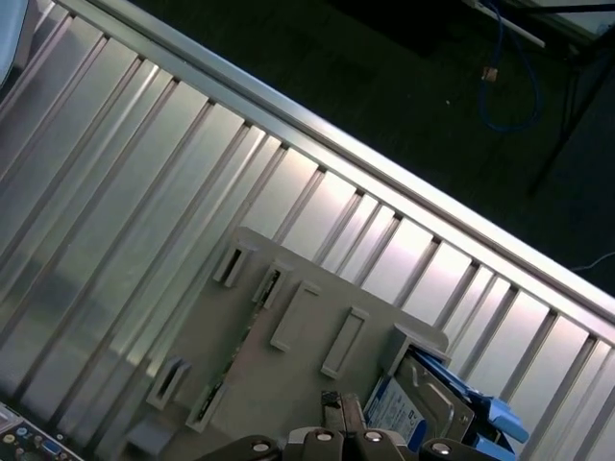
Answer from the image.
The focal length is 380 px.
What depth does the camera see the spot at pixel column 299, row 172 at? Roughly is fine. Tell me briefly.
The camera is separated from the spot at pixel column 299, row 172 by 34 centimeters.

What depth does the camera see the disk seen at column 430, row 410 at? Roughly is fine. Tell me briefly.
The camera is separated from the disk seen at column 430, row 410 by 22 centimeters.

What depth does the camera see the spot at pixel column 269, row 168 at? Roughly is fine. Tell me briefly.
The camera is separated from the spot at pixel column 269, row 168 by 34 centimeters.

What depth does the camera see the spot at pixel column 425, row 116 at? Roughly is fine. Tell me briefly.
The camera is separated from the spot at pixel column 425, row 116 by 107 centimeters.

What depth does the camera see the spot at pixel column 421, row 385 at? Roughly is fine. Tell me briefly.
The camera is separated from the spot at pixel column 421, row 385 by 24 centimeters.

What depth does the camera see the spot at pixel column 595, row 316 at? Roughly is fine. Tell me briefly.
The camera is separated from the spot at pixel column 595, row 316 by 33 centimeters.

